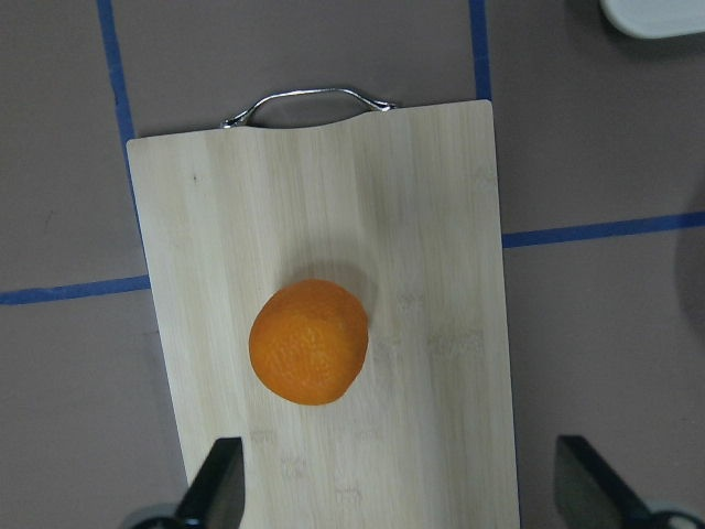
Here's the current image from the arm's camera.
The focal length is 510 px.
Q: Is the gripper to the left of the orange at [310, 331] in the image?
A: Nope
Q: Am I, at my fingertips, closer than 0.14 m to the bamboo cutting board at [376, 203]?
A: Nope
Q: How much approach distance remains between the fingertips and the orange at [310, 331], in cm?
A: 12.6 cm
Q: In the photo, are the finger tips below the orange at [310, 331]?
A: Yep
